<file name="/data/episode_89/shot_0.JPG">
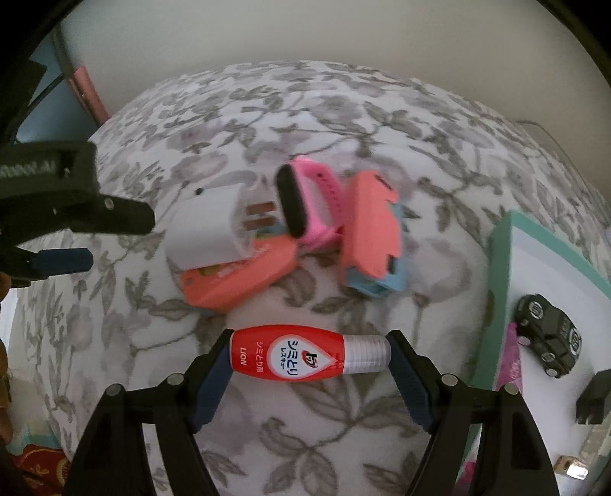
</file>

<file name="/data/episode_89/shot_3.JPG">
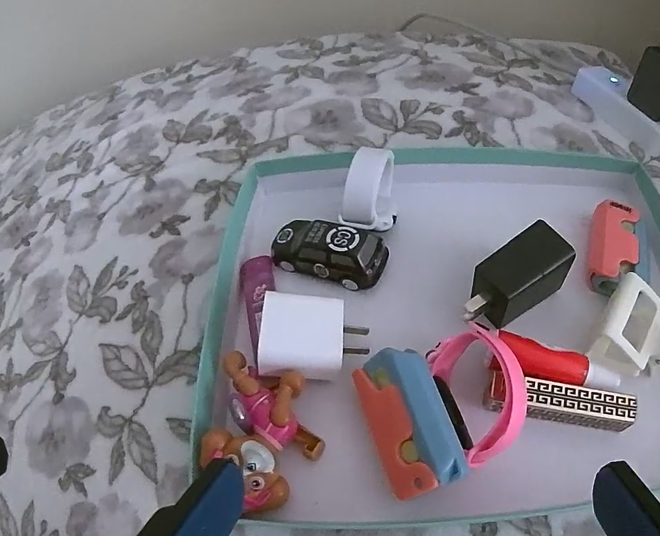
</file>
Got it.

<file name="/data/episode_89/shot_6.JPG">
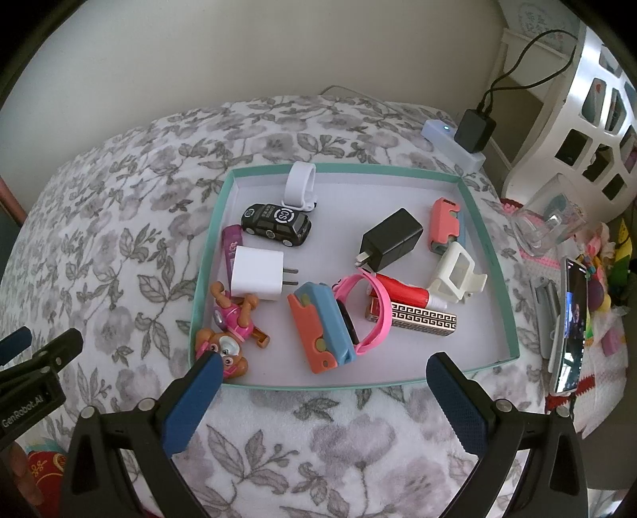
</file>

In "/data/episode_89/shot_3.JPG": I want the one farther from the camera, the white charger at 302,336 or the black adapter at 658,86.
That would be the black adapter.
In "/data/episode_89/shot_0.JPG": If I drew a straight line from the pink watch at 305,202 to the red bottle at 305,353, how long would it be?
It comes to 72 mm.
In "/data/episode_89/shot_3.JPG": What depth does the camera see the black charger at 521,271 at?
The black charger at 521,271 sits about 197 mm away.
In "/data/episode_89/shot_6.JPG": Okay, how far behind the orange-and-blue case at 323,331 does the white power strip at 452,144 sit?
The white power strip at 452,144 is 128 mm farther back.
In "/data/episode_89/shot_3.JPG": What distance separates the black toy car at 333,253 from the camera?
Approximately 239 mm.
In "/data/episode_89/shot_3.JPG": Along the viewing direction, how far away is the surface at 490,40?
The surface at 490,40 sits about 438 mm away.
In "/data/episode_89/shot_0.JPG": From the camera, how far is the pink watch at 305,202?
Somewhere near 115 mm.
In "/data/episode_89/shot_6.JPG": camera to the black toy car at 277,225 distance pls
Looks like 222 mm.
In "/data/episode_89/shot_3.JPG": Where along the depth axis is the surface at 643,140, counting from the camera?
The surface at 643,140 sits about 298 mm away.
